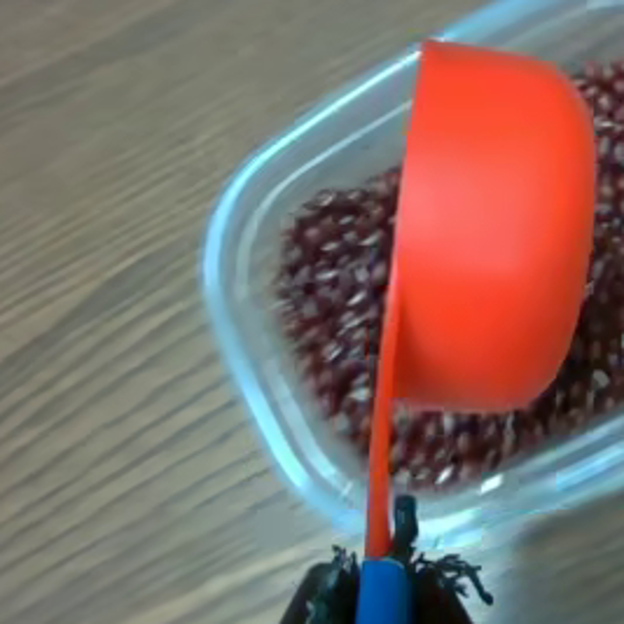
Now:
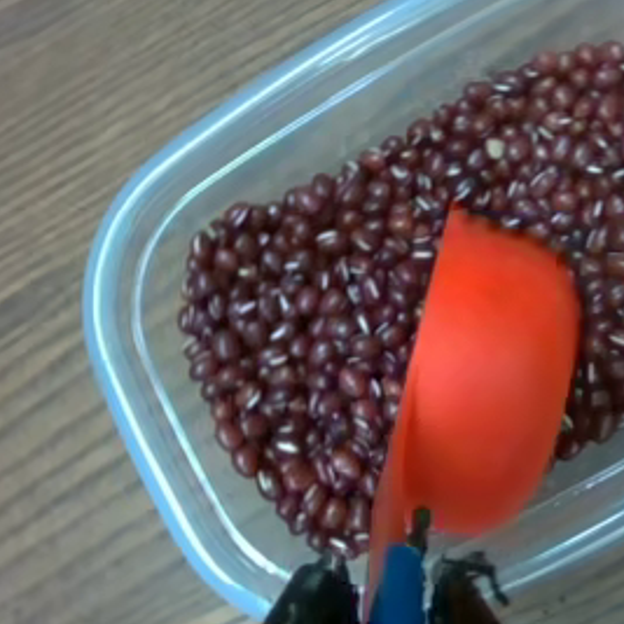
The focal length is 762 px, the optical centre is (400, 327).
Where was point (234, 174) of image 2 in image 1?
[320, 166]
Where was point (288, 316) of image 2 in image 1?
[364, 285]
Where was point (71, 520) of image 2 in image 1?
[166, 466]
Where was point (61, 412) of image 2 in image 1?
[161, 372]
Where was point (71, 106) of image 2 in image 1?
[177, 110]
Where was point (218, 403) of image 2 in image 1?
[305, 354]
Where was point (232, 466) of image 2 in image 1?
[314, 409]
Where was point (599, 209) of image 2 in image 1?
out of view
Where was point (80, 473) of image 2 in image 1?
[176, 425]
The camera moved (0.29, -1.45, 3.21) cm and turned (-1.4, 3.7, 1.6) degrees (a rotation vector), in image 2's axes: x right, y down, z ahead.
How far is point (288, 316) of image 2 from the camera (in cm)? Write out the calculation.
Match in image 1: (364, 285)
Lens distortion: small
Corrected for the turn = (364, 285) rotated by (1.4, -3.7, -1.6) degrees = (313, 268)
Disparity in y = 268 - 316 = -48 px
Pixels from centre = 268 - 327 = -59 px
Depth = (focal length × move down - pixels from centre × move ahead) / disparity = (762 × (-1.45) - (-59) × 3.21) / (-48) = (-1104.9 - (-189.39)) / (-48) = -915.51 / (-48) = 19.1 cm
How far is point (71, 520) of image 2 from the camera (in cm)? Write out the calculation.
Match in image 1: (166, 466)
Lens distortion: small
Corrected for the turn = (166, 466) rotated by (1.4, -3.7, -1.6) degrees = (116, 457)
Disparity in y = 457 - 520 = -63 px
Pixels from centre = 457 - 327 = 130 px
Depth = (focal length × move down - pixels from centre × move ahead) / disparity = (762 × (-1.45) - 130 × 3.21) / (-63) = (-1104.9 - 417.3) / (-63) = -1522.2 / (-63) = 24.2 cm
